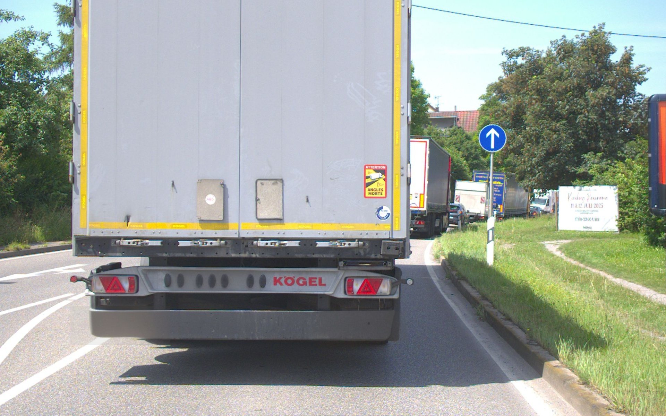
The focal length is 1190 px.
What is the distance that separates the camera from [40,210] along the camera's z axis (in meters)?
33.7

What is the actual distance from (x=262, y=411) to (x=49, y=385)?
80.5 inches

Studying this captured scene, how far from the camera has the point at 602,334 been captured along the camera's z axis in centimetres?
1116

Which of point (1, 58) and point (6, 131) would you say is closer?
point (6, 131)

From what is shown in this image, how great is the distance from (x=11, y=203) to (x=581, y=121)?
2841 centimetres

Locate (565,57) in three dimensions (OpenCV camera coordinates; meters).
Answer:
(10.46, -6.50, 52.94)

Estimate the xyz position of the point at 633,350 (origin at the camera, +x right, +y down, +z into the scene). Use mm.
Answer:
(2522, 1213, 9913)

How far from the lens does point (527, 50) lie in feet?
195

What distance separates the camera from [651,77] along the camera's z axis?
168 feet

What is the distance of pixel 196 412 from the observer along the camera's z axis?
828 centimetres

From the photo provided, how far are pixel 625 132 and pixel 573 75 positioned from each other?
341 centimetres

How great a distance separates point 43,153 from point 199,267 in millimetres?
23001

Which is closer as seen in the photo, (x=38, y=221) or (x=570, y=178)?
(x=38, y=221)

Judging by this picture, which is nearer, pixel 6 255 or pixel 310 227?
pixel 310 227

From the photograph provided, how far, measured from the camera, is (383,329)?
8.92 m

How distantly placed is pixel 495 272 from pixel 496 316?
19.9 feet

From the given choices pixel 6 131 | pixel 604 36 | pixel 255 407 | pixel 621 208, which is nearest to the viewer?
pixel 255 407

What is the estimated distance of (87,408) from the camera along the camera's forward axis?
327 inches

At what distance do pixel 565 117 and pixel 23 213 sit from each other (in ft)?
89.7

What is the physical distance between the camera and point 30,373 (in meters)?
9.79

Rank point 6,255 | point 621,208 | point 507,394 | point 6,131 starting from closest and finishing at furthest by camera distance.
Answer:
point 507,394, point 6,255, point 6,131, point 621,208

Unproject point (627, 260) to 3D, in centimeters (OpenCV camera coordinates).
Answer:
(760, 145, 3050)

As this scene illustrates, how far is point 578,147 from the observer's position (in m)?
50.0
